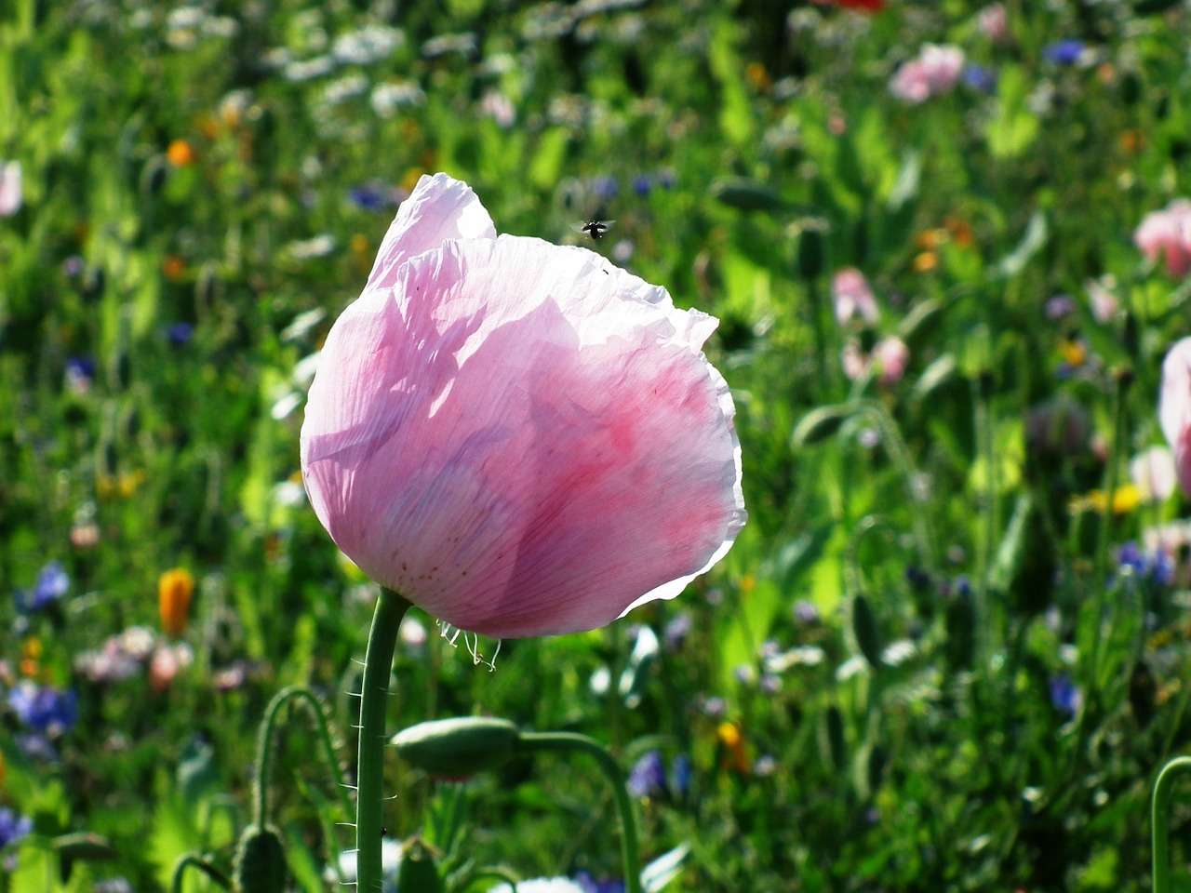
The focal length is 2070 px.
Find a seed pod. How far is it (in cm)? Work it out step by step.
Location: (458, 745)
Edge pixels: (394, 747), (518, 742)
Size in pixels = √((518 - 394)² + (747 - 742)²) = 124 px
Actual size ≈ 2.5 cm
Distance = focal length · actual size / size in pixels = 2070 · 2.5 / 124 = 41.7 cm
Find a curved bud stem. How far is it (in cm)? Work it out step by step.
Location: (268, 748)
Edge pixels: (263, 826), (305, 687)
Size in pixels = √((305 - 263)² + (826 - 687)²) = 145 px
Actual size ≈ 3.3 cm
Distance = focal length · actual size / size in pixels = 2070 · 3.3 / 145 = 47.1 cm
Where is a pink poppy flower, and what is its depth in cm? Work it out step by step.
Location: (519, 428)
Edge pixels: (358, 299), (698, 574)
Size in pixels = √((698 - 358)² + (574 - 299)²) = 437 px
Actual size ≈ 7.9 cm
Distance = focal length · actual size / size in pixels = 2070 · 7.9 / 437 = 37.4 cm
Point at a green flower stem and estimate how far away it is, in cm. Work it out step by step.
Location: (1105, 532)
Edge pixels: (1093, 697), (1119, 375)
Size in pixels = √((1119 - 1093)² + (697 - 375)²) = 323 px
Actual size ≈ 9.5 cm
Distance = focal length · actual size / size in pixels = 2070 · 9.5 / 323 = 60.9 cm
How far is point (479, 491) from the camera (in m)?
0.38
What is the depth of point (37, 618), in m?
0.85
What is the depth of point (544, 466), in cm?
37.2
